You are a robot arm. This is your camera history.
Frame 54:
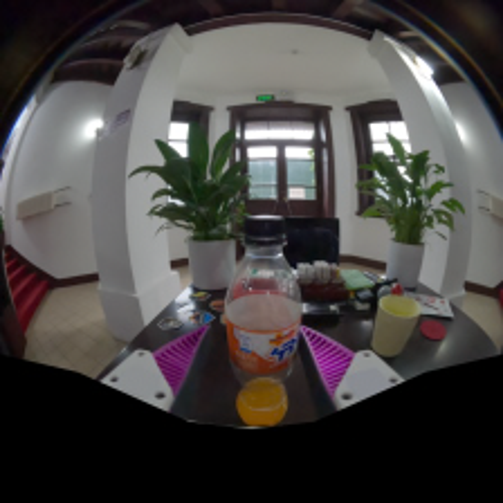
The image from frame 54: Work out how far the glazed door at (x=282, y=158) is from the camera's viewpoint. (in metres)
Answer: about 3.48 m
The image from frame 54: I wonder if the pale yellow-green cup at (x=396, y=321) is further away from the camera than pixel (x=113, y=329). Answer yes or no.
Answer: no
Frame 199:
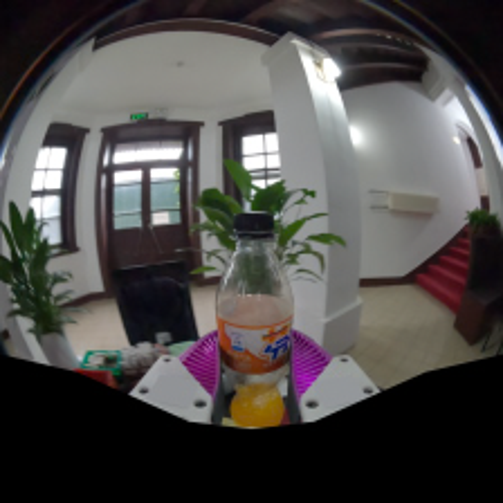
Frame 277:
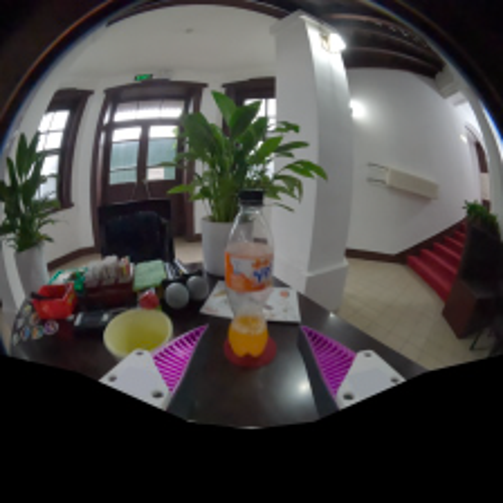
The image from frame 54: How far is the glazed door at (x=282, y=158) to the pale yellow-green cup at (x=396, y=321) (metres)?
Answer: about 3.77 m
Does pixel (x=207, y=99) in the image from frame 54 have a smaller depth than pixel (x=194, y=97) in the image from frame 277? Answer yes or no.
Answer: no
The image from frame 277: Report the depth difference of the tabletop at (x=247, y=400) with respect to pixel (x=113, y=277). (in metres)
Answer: about -0.20 m
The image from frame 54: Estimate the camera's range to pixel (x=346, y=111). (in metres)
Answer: about 2.64 m
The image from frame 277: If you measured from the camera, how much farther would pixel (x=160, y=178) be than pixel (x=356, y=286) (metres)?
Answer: about 1.12 m
